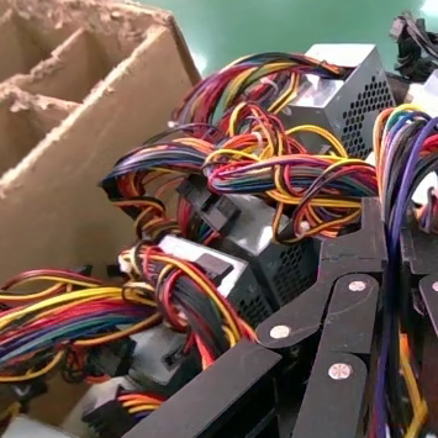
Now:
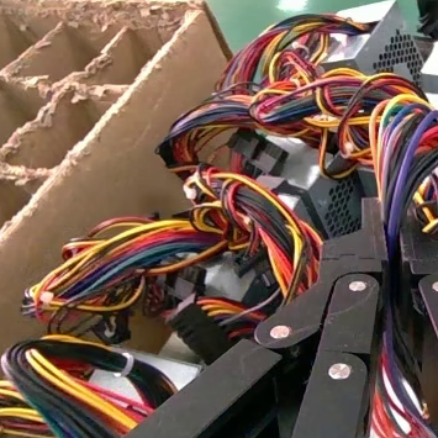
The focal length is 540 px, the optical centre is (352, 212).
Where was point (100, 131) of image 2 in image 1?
[36, 160]
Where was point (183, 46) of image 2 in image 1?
[141, 66]
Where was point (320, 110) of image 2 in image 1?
[276, 188]
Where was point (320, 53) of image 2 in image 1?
[289, 93]
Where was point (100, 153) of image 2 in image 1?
[34, 184]
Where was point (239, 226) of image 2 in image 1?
[173, 318]
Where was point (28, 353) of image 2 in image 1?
out of view
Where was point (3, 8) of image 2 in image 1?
out of view
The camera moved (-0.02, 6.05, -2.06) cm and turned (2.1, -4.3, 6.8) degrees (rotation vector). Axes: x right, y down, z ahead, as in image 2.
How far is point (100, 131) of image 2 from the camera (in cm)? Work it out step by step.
In image 1: (36, 160)
Lens distortion: small
With the camera's turn undone = (36, 160) rotated by (-2.1, 4.3, -6.8) degrees = (86, 215)
Disparity in y = 215 - 131 = 84 px
Pixels from centre = 215 - 212 = 3 px
Depth = (focal length · move down - pixels from centre · move ahead) / disparity = (540 · 6.05 - 3 · (-2.06)) / 84 = (3267 - (-6.18)) / 84 = 3273.18 / 84 = 39.0 cm
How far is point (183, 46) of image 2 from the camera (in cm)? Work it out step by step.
In image 1: (141, 66)
Lens distortion: small
With the camera's turn undone = (141, 66) rotated by (-2.1, 4.3, -6.8) degrees = (174, 113)
Disparity in y = 113 - 46 = 67 px
Pixels from centre = 113 - 212 = -99 px
Depth = (focal length · move down - pixels from centre · move ahead) / disparity = (540 · 6.05 - (-99) · (-2.06)) / 67 = (3267 - 203.94) / 67 = 3063.06 / 67 = 45.7 cm
